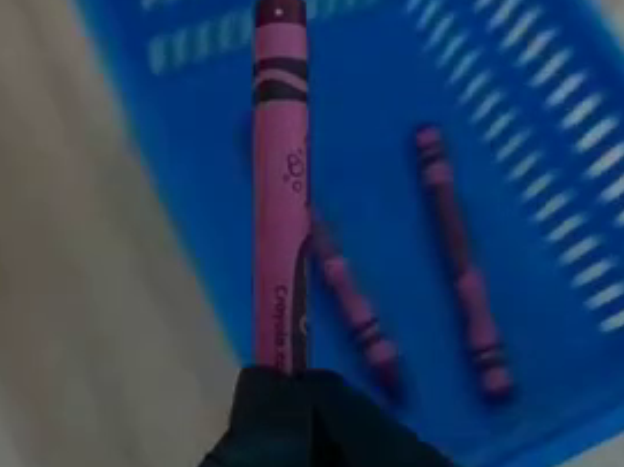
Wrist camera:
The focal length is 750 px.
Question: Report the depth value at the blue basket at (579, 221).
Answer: 20.8 cm

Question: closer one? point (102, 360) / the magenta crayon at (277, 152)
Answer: The magenta crayon at (277, 152)

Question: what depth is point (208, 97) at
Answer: 22.6 cm

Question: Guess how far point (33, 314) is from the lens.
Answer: 19.4 cm

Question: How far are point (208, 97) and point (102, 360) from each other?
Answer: 8.5 cm

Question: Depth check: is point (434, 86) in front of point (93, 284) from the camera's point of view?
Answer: No

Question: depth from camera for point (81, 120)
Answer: 21.9 cm

